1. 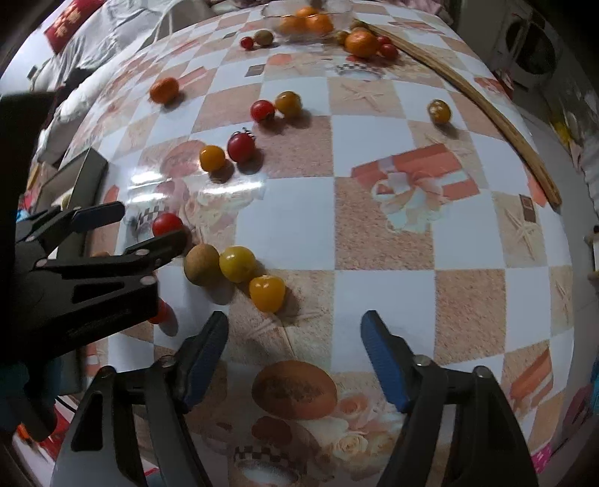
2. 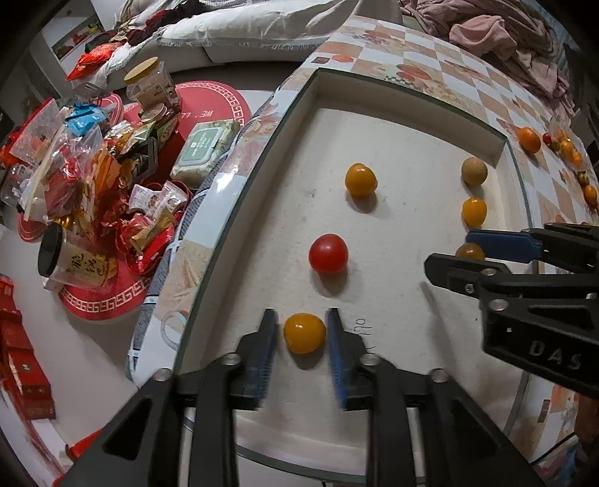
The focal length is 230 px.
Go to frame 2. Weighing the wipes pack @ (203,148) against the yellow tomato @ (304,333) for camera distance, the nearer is the yellow tomato.
